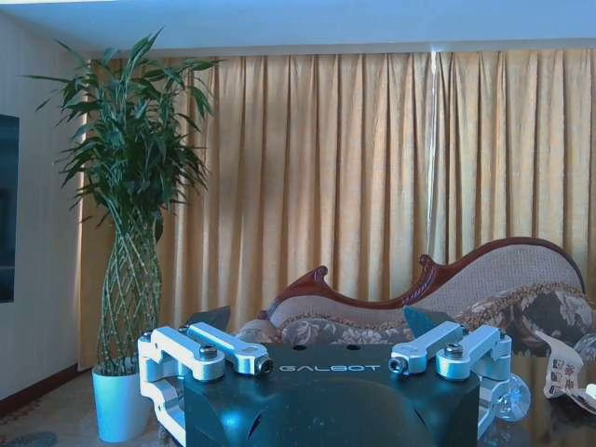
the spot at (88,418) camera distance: 205.7 cm
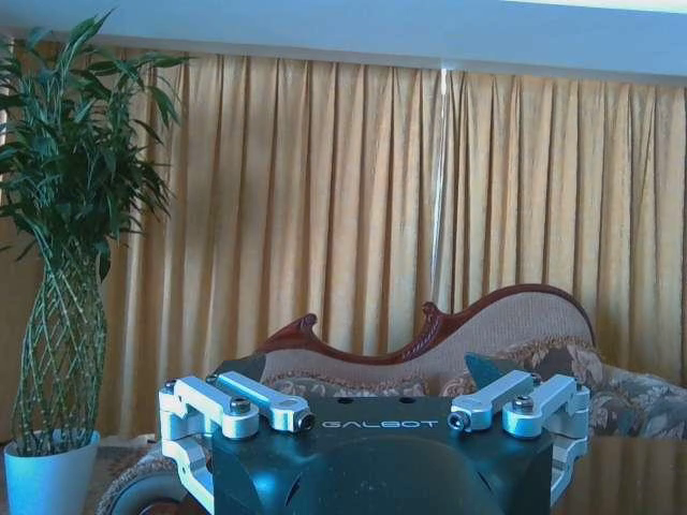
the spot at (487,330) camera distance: 193.4 cm
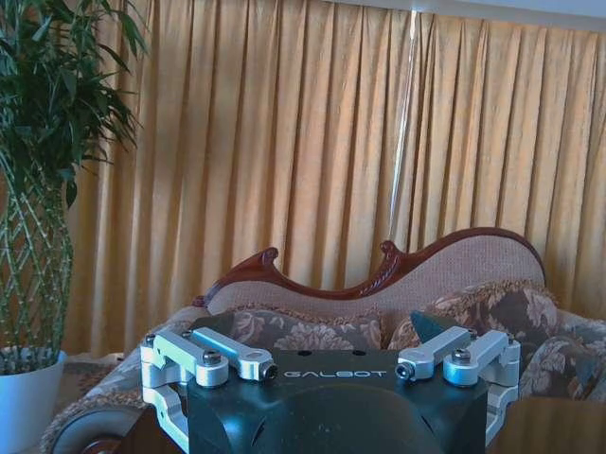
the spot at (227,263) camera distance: 228.8 cm
